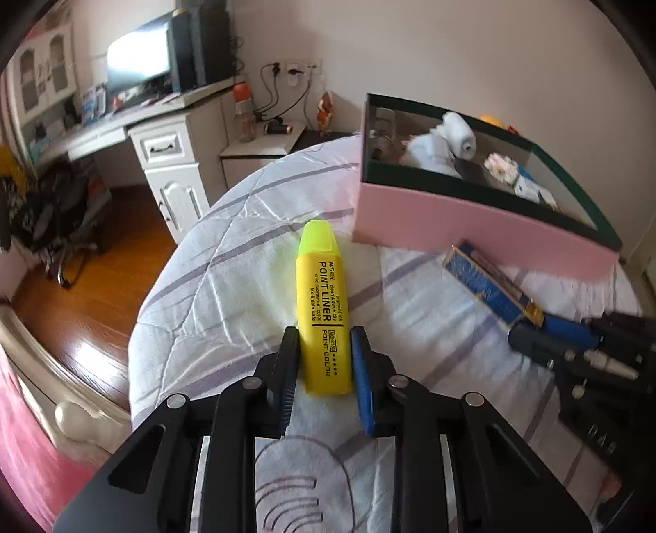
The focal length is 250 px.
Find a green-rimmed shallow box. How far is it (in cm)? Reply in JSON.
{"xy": [411, 208], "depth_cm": 14.0}
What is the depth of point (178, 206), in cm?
91.8
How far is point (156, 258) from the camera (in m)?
1.093
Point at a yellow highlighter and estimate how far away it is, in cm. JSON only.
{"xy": [322, 300], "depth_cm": 11.6}
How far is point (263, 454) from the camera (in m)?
0.082
